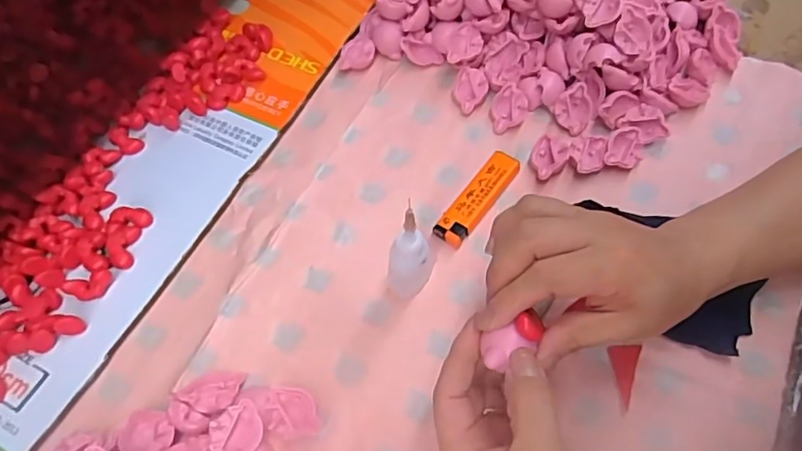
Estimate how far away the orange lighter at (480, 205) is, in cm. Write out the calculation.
Edges: (512, 157), (442, 240)
Actual span ≈ 7.9 cm
Span in the image = √((512 - 442)² + (240 - 157)²) = 109 px
Focal length ≈ 570 px
Depth = focal length × actual span / span in the image = 570 × 7.9 / 109 = 41.3 cm
